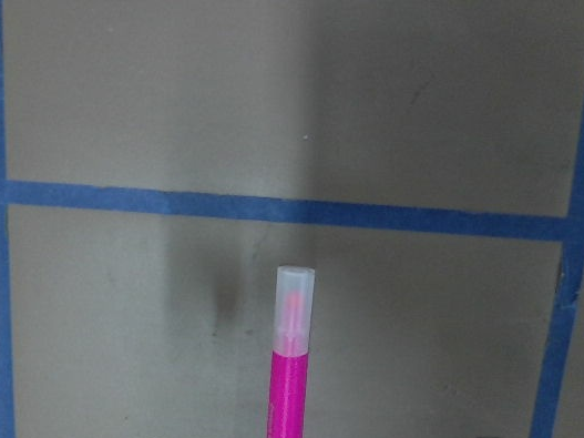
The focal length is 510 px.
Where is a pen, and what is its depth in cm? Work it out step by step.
Position in the image: (287, 421)
Endpoints: (269, 398), (304, 401)
Span in pixels = sqrt((304 - 269)^2 + (401 - 398)^2) = 35 px
True span ≈ 1.5 cm
Depth = focal length * true span / span in pixels = 510 * 1.5 / 35 = 21.9 cm
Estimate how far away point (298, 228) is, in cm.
21.3
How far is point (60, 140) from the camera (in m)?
0.21
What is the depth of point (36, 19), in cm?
20.0
